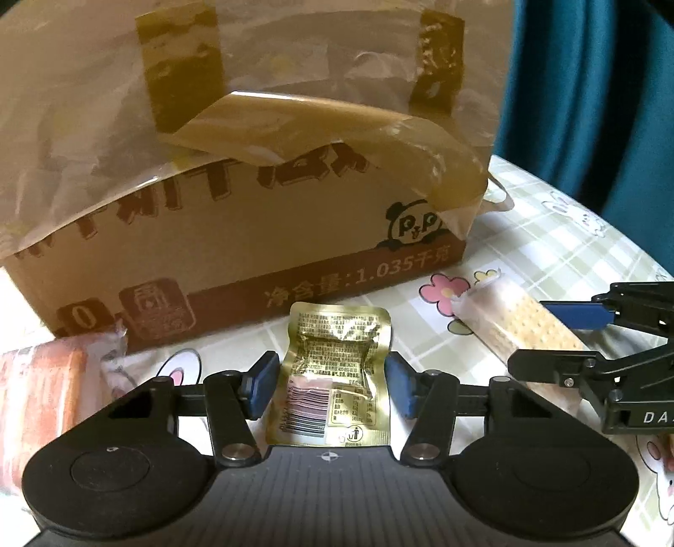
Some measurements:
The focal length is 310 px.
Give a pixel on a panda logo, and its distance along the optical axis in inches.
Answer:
(415, 226), 7.2 inches
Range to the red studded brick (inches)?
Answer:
I can't tell, because I don't see any red studded brick.
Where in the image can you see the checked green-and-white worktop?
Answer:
(560, 261)
